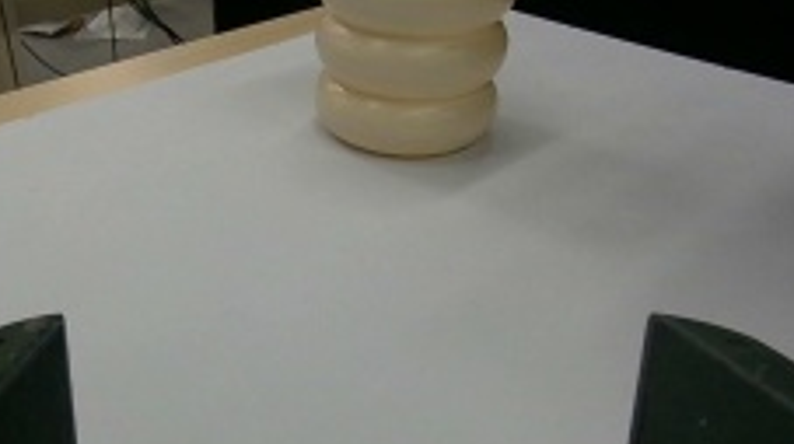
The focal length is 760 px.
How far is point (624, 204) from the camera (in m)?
0.380
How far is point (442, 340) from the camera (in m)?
0.295
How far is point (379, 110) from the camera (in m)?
0.397
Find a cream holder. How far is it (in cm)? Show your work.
Pixel: (410, 36)
Edge pixels: (316, 41), (505, 41)
Span in the image = 505 - 316 = 189 px
Physical span ~ 9.7 cm
Depth = focal length * physical span / span in the image = 760 * 9.7 / 189 = 39.0 cm
